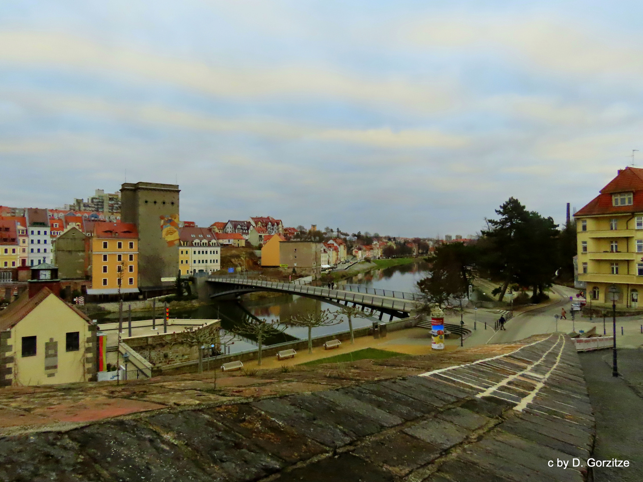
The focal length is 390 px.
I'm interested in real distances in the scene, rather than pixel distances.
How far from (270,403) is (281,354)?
20153 mm

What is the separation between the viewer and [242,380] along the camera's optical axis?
11.1 feet

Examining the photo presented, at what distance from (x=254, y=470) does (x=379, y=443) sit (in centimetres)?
80

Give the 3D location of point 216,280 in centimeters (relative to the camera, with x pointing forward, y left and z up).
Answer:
(5803, 1569, -592)

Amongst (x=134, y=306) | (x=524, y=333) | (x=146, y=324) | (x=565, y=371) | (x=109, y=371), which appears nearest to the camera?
(x=565, y=371)

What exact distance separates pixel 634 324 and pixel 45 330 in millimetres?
33372

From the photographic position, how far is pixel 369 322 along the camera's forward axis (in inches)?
1610

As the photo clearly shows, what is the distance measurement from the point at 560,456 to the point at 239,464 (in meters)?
2.16

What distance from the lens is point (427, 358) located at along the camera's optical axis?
6207 millimetres

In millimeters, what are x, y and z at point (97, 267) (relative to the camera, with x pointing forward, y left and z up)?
(53031, 30720, -3637)

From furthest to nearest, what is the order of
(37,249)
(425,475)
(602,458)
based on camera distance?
(37,249) > (602,458) > (425,475)

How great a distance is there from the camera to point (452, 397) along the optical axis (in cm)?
335

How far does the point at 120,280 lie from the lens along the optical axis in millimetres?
51688

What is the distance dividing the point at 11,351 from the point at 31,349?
0.59m

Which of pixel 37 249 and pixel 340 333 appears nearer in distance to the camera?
pixel 340 333

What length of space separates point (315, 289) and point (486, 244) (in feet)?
84.2

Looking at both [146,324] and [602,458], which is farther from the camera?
[146,324]

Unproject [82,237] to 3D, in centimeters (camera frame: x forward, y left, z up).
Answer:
(5834, 3595, 50)

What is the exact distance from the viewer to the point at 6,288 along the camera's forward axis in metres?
47.7

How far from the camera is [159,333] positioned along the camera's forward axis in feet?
89.7

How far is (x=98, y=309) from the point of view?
48656 mm

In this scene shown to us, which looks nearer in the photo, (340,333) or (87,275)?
(340,333)

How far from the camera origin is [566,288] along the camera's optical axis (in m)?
53.6
